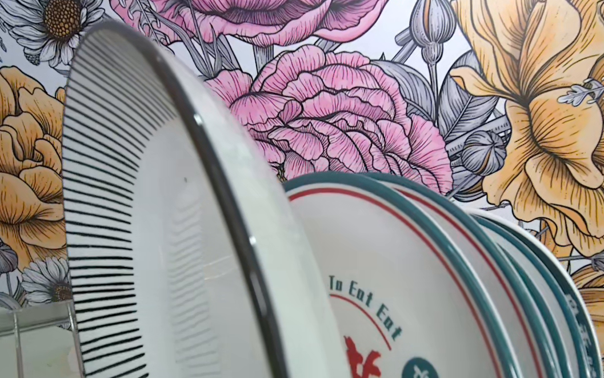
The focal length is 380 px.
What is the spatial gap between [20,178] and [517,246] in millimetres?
602

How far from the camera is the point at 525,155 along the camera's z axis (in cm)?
41.9

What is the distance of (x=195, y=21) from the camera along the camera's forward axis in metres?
0.448

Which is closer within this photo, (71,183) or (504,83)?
(71,183)

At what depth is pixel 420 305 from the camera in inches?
5.84

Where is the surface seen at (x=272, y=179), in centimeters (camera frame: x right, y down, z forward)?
(-0.5, -0.2, 7.6)

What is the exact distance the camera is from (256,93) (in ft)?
1.508

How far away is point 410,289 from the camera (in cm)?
15.3

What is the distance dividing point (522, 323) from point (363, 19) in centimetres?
35.6

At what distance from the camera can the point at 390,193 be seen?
0.158 m

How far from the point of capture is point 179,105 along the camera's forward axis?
7.4 centimetres

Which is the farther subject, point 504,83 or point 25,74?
point 25,74

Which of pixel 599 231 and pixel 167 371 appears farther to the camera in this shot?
pixel 599 231

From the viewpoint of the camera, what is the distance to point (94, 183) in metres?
0.183

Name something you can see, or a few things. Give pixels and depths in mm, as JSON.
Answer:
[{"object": "striped-rim plate", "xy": [143, 246], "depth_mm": 196}]

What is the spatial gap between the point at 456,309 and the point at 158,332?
0.481 ft

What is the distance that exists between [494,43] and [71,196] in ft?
1.314

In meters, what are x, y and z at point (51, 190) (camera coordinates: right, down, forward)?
(-0.325, 0.003, 0.553)
